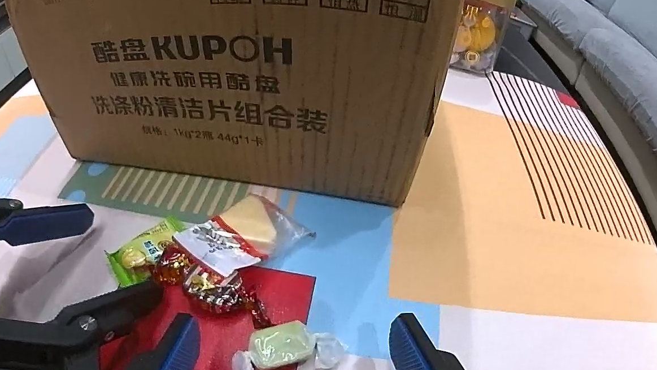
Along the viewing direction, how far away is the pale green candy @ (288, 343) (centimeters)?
The depth is 13.9 centimeters.
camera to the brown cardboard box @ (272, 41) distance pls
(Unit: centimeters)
12.7 centimeters or so.
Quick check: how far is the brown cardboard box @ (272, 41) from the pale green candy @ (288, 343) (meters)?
About 0.124 meters apart.
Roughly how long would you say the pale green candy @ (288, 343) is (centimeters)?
Around 2.8 centimeters long.
